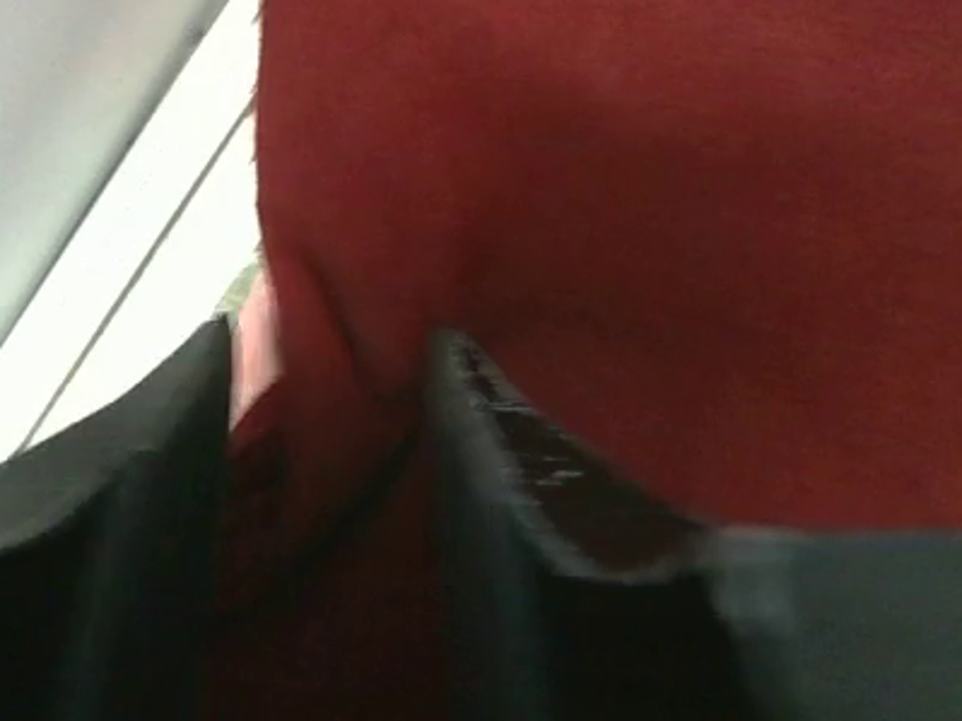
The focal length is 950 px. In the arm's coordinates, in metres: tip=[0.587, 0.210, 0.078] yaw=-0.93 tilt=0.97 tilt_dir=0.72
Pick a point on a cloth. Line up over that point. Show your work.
Cloth: at (702, 71)
Where the gripper would land: (334, 346)
Offset right in the picture ≈ 0.060 m
Offset up in the picture ≈ 0.047 m
Picture right, in the arm's axes = (cos(yaw), sin(yaw)) = (cos(-0.93), sin(-0.93)) = (0.598, -0.802)
Picture up, in the arm's axes = (-sin(yaw), cos(yaw)) = (0.802, 0.598)
Move = offset right · picture right + offset up · picture up = 0.060 · (0.598, -0.802) + 0.047 · (0.802, 0.598) = (0.074, -0.020) m
New position = tip + move = (0.587, 0.210) + (0.074, -0.020) = (0.661, 0.190) m
Length of the move = √(0.074² + (-0.020)²) = 0.077 m
Lined up before the move (within 0.02 m)? 0.077 ≥ 0.02, so no
